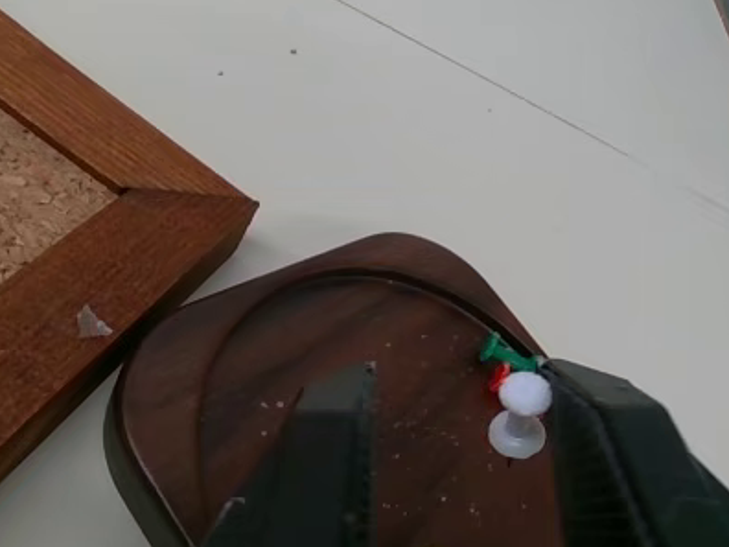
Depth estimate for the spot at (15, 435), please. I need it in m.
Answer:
0.100 metres.
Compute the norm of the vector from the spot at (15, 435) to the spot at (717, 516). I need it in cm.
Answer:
8.8 centimetres.
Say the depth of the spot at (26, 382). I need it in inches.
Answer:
4.1 inches.
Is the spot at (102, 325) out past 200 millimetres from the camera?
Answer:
No.
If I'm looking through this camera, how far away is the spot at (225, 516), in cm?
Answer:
6.7 centimetres.
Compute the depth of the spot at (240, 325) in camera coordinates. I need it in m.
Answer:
0.130 metres.
